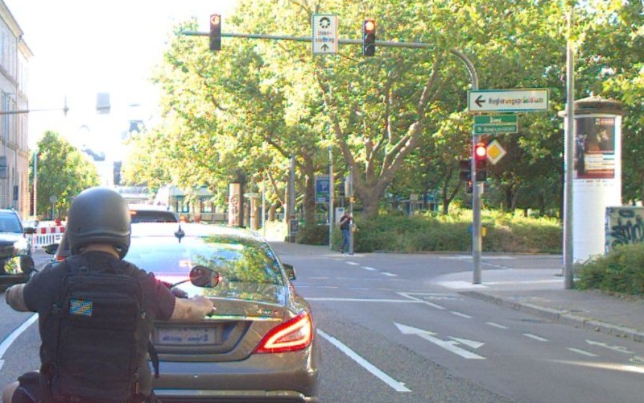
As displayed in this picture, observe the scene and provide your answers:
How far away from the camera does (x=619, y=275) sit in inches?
998

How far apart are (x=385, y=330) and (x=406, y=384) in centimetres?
610

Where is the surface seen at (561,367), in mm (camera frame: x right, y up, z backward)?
(2528, -1681, -14274)

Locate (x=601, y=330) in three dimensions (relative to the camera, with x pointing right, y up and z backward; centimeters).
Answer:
(403, -179, -1955)

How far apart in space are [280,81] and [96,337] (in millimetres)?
56655

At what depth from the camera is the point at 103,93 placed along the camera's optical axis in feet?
168

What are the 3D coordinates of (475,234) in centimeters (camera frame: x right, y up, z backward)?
(590, -122, -5171)

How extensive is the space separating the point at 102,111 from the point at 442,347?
3733 centimetres

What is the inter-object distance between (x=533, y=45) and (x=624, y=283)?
28569 millimetres

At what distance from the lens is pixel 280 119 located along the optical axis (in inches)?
2764

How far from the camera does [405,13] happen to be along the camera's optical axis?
4971cm

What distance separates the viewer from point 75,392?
4657 mm

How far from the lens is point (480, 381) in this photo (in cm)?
1257

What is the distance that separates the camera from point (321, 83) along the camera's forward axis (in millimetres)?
55636

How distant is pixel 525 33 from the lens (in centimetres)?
5759

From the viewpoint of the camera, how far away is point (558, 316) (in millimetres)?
22203
